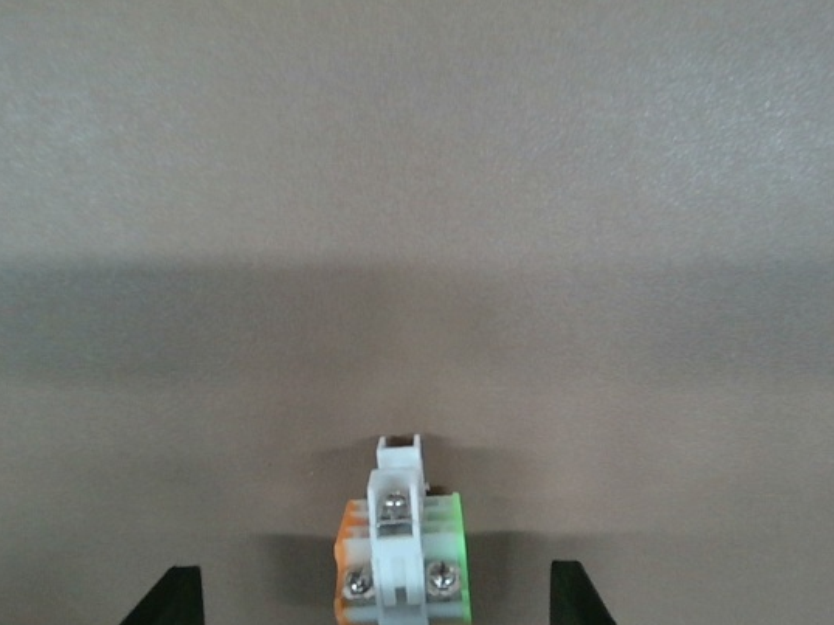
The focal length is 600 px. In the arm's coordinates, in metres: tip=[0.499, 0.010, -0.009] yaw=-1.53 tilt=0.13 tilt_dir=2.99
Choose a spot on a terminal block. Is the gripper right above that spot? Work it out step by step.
Terminal block: at (403, 593)
Spot straight below the gripper: (379, 578)
Offset right in the picture ≈ 0.009 m
Offset up in the picture ≈ 0.016 m (as if seen from straight overhead; perspective puts the point's pixel below the landing spot)
Picture right, in the arm's axes = (cos(yaw), sin(yaw)) = (cos(-1.53), sin(-1.53)) = (0.041, -0.999)
Picture up, in the arm's axes = (-sin(yaw), cos(yaw)) = (0.999, 0.041)
Move = offset right × picture right + offset up × picture up = 0.009 × (0.041, -0.999) + 0.016 × (0.999, 0.041) = (0.016, -0.008) m
New position = tip + move = (0.499, 0.010) + (0.016, -0.008) = (0.515, 0.002) m
Distance to move = √(0.016² + (-0.008)²) = 0.018 m
Lined up (within 0.02 m)? 0.018 < 0.02, so yes
